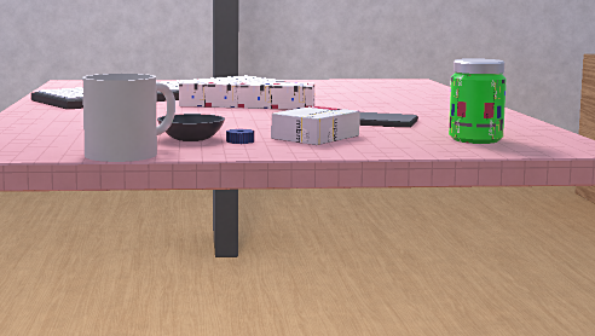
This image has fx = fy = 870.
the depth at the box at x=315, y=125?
0.990 metres

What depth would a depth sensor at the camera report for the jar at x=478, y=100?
1.003 metres

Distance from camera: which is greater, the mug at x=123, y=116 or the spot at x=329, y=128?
the spot at x=329, y=128

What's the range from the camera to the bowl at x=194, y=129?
0.986 metres

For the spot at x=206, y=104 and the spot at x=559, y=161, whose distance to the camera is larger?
the spot at x=206, y=104

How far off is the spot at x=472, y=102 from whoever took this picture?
1.005 metres

